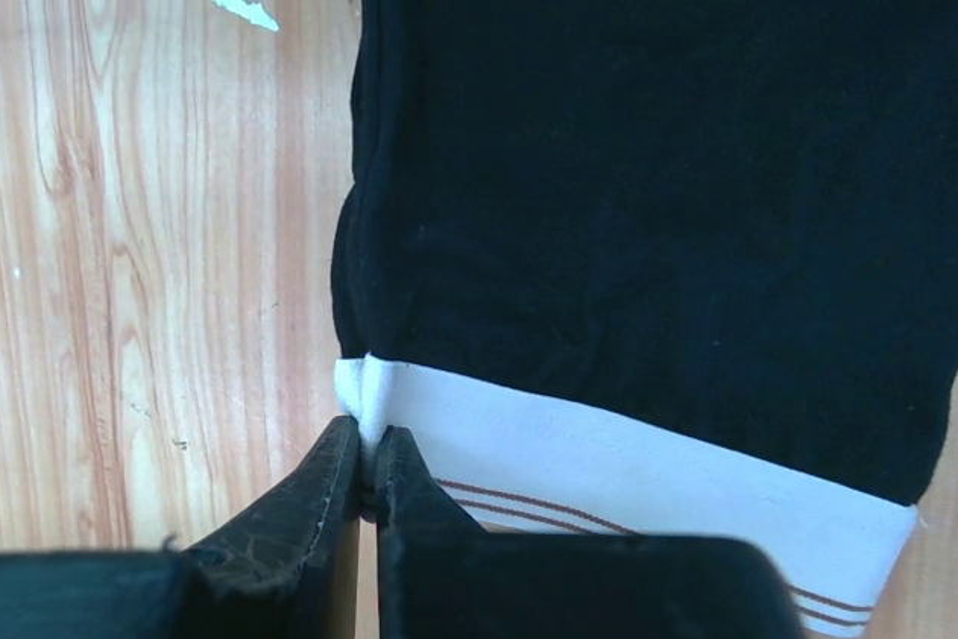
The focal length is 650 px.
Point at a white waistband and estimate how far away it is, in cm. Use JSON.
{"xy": [550, 463], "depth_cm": 16.7}
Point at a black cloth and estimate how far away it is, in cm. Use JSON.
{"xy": [693, 223], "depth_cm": 15.5}
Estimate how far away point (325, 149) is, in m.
0.175
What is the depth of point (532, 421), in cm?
16.7
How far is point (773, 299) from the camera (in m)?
0.155
